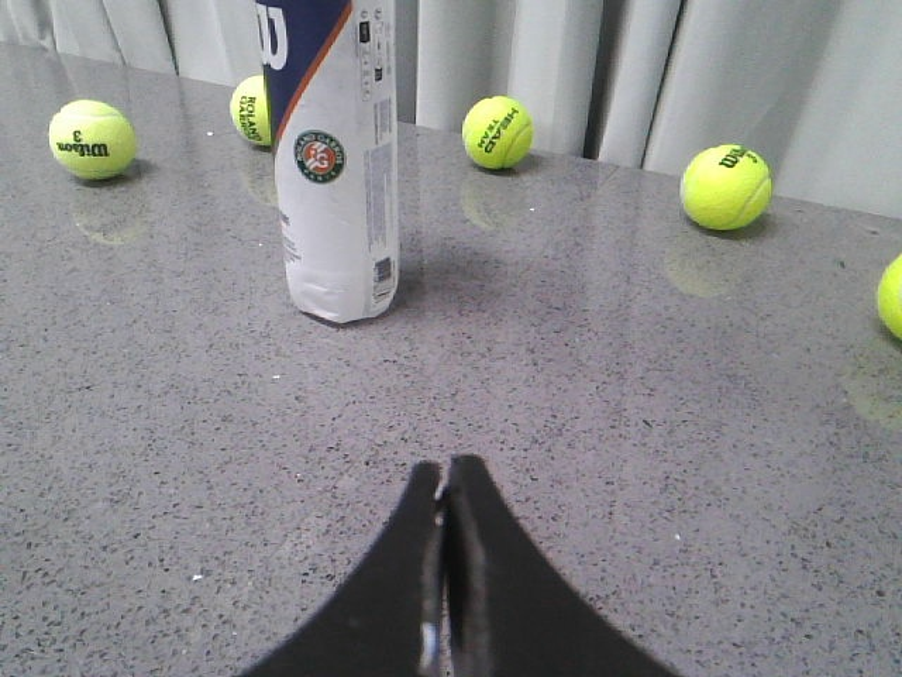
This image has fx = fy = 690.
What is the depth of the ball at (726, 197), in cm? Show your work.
Physical size ≈ 6.5 cm
Opposite edges: (717, 147), (733, 229)
Size in the image = √((733 − 717)² + (229 − 147)²) = 84 px
Depth = focal length × physical size ÷ size in the image = 690 × 6.5 ÷ 84 = 53.4 cm
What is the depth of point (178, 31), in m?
0.887
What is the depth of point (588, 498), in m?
0.334
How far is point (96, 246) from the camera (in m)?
0.530
